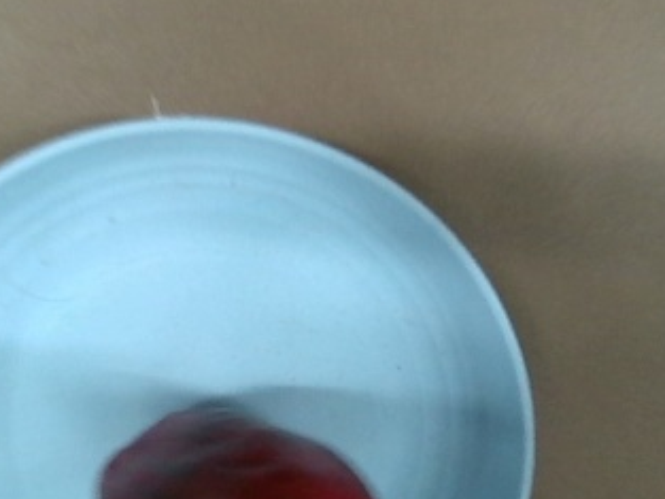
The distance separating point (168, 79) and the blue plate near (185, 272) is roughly 5.8 centimeters.
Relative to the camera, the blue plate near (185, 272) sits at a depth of 24.8 centimeters.
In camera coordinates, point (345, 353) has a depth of 25.8 centimeters.
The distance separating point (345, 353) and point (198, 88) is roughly 9.3 centimeters.
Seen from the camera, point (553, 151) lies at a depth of 26.0 centimeters.
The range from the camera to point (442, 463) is 26.1 centimeters.
